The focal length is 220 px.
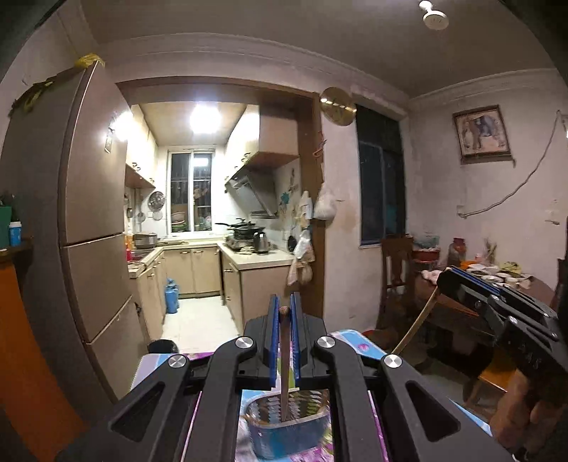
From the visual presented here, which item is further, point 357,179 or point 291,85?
point 357,179

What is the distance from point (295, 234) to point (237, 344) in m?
1.813

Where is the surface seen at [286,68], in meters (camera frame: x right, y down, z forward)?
(0.023, -1.373, 1.324)

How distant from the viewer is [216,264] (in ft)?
9.780

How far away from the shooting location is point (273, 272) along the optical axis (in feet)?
5.825

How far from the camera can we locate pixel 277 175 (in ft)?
7.475

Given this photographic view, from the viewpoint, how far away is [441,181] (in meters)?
1.795

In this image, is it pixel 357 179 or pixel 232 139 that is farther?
pixel 232 139

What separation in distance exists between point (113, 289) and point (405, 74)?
9.142ft

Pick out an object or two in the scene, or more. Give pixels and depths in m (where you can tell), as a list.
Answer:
- holder (284,430): 0.250 m
- chopstick (284,355)

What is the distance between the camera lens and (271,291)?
179.0 cm

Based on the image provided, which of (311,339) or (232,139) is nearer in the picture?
(311,339)

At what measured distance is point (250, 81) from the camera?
4.066 feet

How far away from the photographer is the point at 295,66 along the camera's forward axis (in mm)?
1351

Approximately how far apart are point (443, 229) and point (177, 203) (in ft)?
12.007

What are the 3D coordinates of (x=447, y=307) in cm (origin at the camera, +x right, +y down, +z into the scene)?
(84.4, 33.5, 85.2)

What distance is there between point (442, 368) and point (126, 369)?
2.009 metres

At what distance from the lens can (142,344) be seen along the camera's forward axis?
1.002 metres
